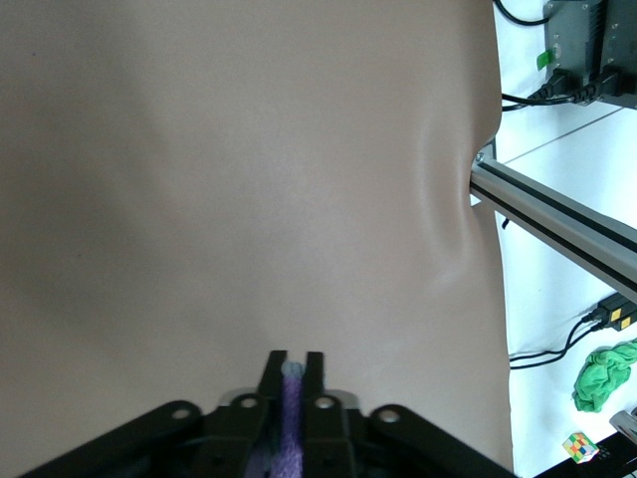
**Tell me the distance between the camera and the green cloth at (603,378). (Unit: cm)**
80.6

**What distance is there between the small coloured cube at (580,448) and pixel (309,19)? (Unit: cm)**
109.8

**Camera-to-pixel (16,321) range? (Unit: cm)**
42.0

